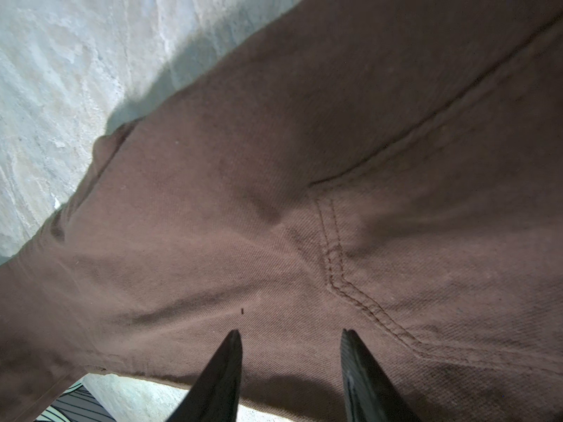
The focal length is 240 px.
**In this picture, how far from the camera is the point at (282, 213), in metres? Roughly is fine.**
0.11

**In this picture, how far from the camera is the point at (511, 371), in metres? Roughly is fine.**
0.10

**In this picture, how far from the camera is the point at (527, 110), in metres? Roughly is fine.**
0.07

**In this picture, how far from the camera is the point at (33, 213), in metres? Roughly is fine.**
0.29

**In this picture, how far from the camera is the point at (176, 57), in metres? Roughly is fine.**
0.13

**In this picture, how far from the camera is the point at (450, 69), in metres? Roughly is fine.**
0.07

